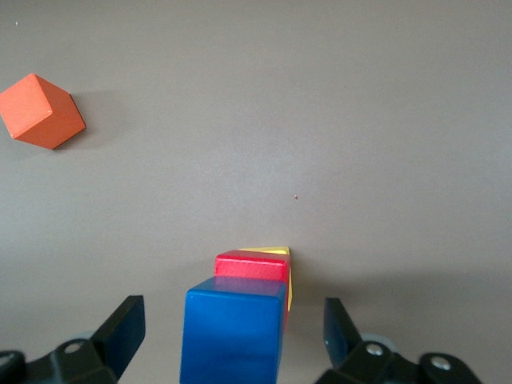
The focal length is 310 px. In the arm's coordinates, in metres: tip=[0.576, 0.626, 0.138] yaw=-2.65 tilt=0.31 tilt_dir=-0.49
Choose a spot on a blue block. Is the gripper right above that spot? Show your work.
Blue block: at (234, 323)
Spot straight below the gripper: (237, 305)
Gap right in the picture ≈ 0.001 m
Gap up in the picture ≈ -0.005 m
Picture right, in the arm's axes = (cos(yaw), sin(yaw)) = (cos(-2.65), sin(-2.65)) = (-0.882, -0.472)
Picture up, in the arm's axes = (-sin(yaw), cos(yaw)) = (0.472, -0.882)
Move = gap right × picture right + gap up × picture up = 0.001 × (-0.882, -0.472) + (-0.005) × (0.472, -0.882) = (-0.003, 0.004) m
Target = tip + move = (0.576, 0.626) + (-0.003, 0.004) = (0.573, 0.630) m
Length of the move = √((-0.003)² + 0.004²) = 0.005 m
Lined up (within 0.02 m)? 0.005 < 0.02, so yes
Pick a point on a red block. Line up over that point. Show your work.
Red block: at (248, 264)
Spot straight below the gripper: (237, 305)
Gap right in the picture ≈ -0.003 m
Gap up in the picture ≈ 0.018 m
Picture right, in the arm's axes = (cos(yaw), sin(yaw)) = (cos(-2.65), sin(-2.65)) = (-0.882, -0.472)
Picture up, in the arm's axes = (-sin(yaw), cos(yaw)) = (0.472, -0.882)
Move = gap right × picture right + gap up × picture up = -0.003 × (-0.882, -0.472) + 0.018 × (0.472, -0.882) = (0.011, -0.014) m
Target = tip + move = (0.576, 0.626) + (0.011, -0.014) = (0.587, 0.612) m
Length of the move = √(0.011² + (-0.014)²) = 0.018 m
Lined up already (within 0.02 m)? 0.018 < 0.02, so yes
